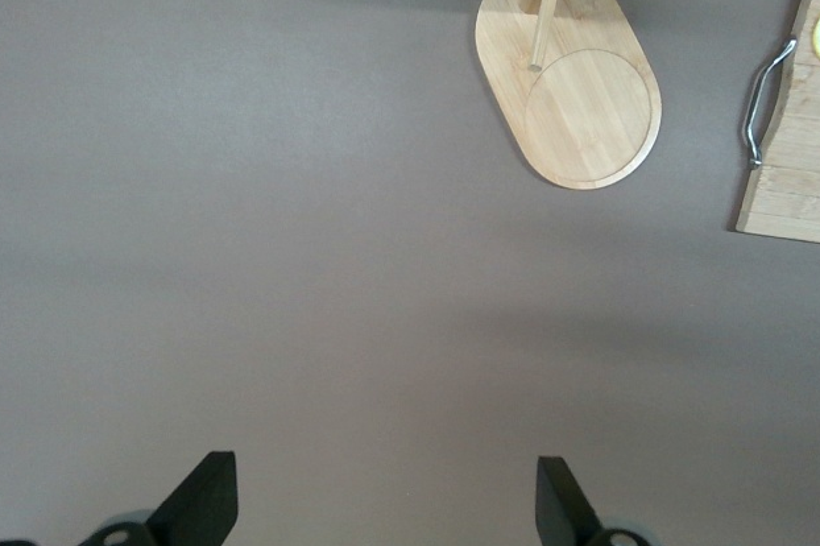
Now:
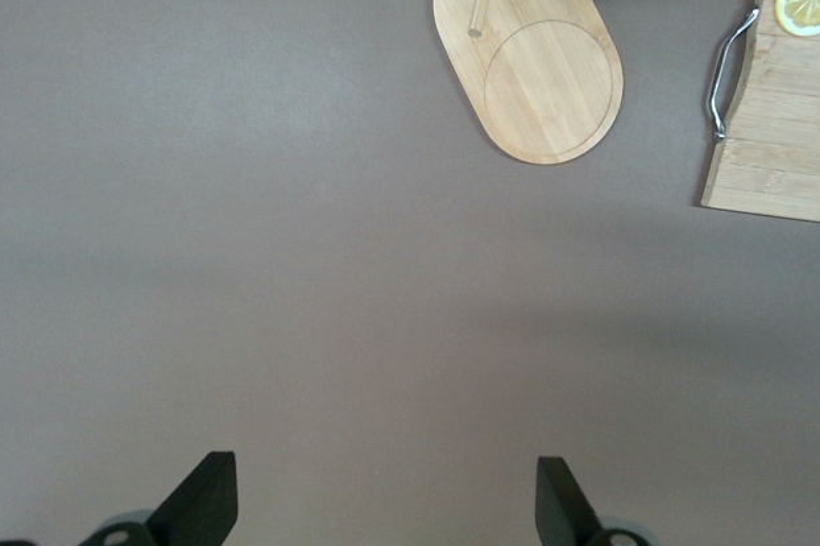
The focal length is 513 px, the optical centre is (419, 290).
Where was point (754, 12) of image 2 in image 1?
[791, 43]
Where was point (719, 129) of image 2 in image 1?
[755, 156]
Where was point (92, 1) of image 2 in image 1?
[134, 27]
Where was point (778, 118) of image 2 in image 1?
[814, 145]
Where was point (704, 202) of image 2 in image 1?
[739, 227]
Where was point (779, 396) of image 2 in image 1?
[811, 418]
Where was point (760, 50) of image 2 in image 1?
[796, 80]
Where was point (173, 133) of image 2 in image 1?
[211, 156]
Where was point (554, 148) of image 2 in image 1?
[592, 173]
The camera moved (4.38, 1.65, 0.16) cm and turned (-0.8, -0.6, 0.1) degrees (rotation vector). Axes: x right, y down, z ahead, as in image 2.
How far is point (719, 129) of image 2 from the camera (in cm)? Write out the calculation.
Match in image 1: (755, 156)
Lens distortion: small
Corrected for the turn = (755, 156) rotated by (0.8, 0.6, -0.1) degrees = (764, 147)
Disparity in x = 764 - 719 = 45 px
Pixels from centre = 764 - 419 = 345 px
Depth = (focal length * move right - pixels from centre * move ahead) / disparity = (513 * 4.38 - 345 * 0.16) / 45 = (2246.94 - 55.2) / 45 = 2191.74 / 45 = 48.7 cm
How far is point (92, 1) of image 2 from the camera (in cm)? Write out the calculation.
Match in image 1: (134, 27)
Lens distortion: small
Corrected for the turn = (134, 27) rotated by (0.8, 0.6, -0.1) degrees = (138, 20)
Disparity in x = 138 - 92 = 46 px
Pixels from centre = 138 - 419 = -281 px
Depth = (focal length * move right - pixels from centre * move ahead) / disparity = (513 * 4.38 - (-281) * 0.16) / 46 = (2246.94 - (-44.96)) / 46 = 2291.9 / 46 = 49.8 cm
